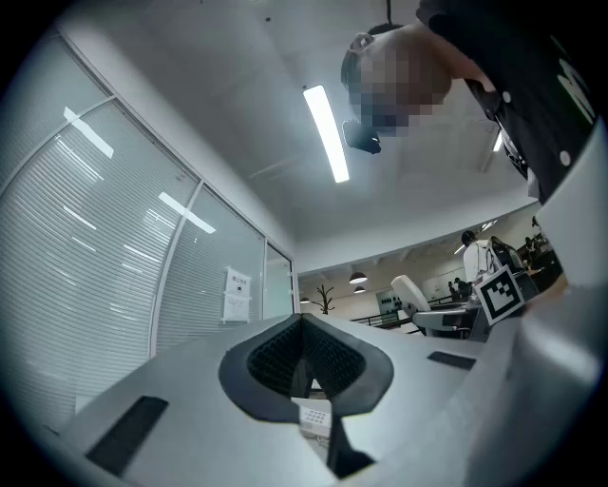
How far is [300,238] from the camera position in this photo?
305.2 centimetres

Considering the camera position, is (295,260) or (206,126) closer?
(206,126)

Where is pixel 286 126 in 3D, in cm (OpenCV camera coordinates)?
(-20.2, -162.5, 165.0)

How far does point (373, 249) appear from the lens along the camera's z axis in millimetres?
2389

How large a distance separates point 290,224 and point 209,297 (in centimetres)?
220.9

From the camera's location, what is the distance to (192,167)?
3.190 feet

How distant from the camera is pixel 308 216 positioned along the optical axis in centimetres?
323.5

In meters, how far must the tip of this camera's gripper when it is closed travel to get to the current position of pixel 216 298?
1.171

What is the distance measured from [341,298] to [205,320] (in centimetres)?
592.7

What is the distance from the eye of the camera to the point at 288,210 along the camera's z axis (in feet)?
9.876

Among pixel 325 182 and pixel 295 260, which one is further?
pixel 295 260

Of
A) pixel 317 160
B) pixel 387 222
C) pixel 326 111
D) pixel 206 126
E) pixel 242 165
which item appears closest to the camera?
pixel 326 111

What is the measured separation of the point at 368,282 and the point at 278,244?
4.862 m

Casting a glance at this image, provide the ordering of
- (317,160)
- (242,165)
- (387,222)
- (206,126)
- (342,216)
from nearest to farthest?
1. (206,126)
2. (242,165)
3. (317,160)
4. (387,222)
5. (342,216)

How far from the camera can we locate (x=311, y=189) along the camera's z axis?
103.72 inches

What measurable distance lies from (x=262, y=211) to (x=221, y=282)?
1215 mm

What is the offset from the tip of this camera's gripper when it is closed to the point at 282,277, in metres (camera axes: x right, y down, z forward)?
(-0.301, 0.475, 2.126)

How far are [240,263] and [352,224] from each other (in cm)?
223.9

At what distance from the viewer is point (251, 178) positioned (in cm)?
188.5

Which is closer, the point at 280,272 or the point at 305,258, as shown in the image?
the point at 280,272

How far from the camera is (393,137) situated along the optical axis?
1847mm

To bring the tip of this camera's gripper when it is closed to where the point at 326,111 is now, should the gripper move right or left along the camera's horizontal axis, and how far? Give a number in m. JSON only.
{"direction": "right", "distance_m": 0.221}

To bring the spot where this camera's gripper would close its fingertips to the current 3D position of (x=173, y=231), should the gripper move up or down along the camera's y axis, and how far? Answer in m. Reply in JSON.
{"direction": "up", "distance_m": 0.137}

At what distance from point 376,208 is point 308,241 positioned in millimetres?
1576

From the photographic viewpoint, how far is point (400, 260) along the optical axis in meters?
5.267

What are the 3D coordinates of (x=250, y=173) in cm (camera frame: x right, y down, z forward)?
(-73.1, -101.6, 189.1)

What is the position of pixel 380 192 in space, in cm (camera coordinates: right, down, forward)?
(175.9, -114.1, 285.7)
